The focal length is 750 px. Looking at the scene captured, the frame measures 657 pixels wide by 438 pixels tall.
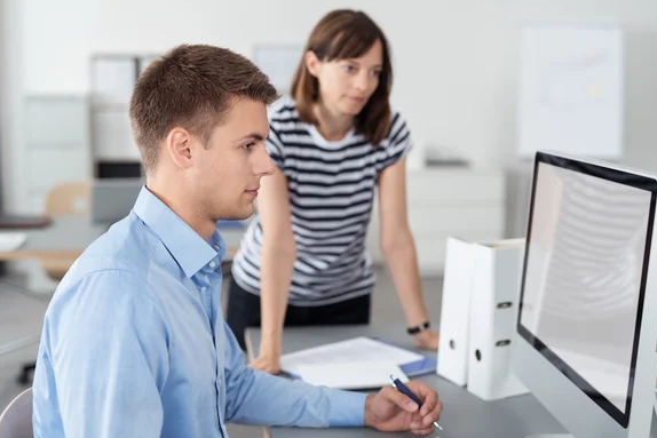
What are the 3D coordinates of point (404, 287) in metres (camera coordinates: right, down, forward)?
(0.19, 0.17, 1.87)

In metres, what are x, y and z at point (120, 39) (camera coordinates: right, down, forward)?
(-1.42, -1.23, 5.17)

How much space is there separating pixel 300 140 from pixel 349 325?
50 cm

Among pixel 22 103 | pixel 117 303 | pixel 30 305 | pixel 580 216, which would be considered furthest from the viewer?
pixel 22 103

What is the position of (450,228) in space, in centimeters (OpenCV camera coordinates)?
(84, 6, 518)

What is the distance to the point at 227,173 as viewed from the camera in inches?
42.3

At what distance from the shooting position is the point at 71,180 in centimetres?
490

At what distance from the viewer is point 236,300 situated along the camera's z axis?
2.03m

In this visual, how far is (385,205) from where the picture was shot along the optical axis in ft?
6.20

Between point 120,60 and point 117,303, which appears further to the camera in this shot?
point 120,60

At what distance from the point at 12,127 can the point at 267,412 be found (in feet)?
14.5

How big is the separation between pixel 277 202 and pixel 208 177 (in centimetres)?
64

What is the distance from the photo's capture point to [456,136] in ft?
18.2

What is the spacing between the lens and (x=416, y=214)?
202 inches

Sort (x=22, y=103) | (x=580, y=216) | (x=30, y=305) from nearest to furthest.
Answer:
(x=580, y=216) → (x=30, y=305) → (x=22, y=103)

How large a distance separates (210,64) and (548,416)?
34.0 inches

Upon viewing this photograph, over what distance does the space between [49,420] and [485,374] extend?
2.61 ft

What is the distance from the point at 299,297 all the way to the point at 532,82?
377 centimetres

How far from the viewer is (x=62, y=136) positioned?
4.88m

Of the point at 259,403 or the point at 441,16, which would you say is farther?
the point at 441,16

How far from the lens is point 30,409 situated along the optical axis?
1145mm

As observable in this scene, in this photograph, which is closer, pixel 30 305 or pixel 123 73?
pixel 30 305

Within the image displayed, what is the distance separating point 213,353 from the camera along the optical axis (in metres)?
1.11
